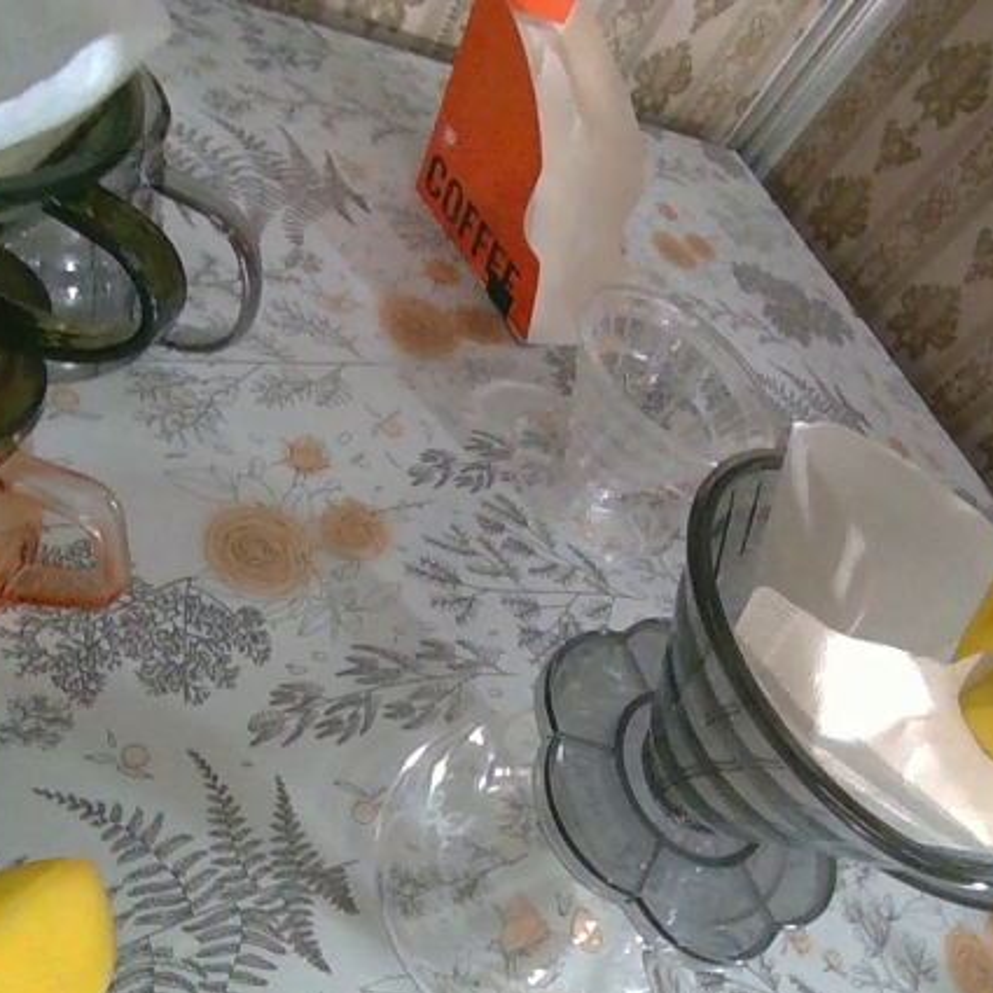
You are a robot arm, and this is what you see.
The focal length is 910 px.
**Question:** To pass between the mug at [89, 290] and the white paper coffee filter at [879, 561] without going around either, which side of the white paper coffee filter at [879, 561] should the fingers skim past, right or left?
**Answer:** left

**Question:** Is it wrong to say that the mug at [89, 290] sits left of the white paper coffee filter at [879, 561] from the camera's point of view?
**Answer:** no

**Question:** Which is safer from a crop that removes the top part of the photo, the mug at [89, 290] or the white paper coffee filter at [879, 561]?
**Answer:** the white paper coffee filter

